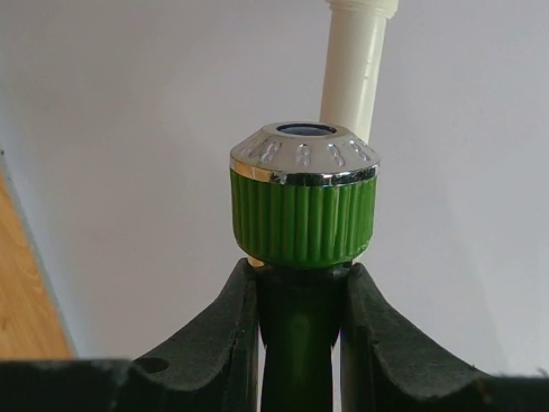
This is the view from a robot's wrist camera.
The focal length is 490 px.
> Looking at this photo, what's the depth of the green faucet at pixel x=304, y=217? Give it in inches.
4.3
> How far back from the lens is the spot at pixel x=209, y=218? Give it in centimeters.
64.7
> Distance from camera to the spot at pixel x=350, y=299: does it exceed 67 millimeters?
Yes.
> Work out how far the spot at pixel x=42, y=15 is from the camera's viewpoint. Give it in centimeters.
50.3
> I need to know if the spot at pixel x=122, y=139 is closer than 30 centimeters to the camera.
No.
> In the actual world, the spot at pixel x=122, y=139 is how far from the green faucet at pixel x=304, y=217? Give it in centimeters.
51.7
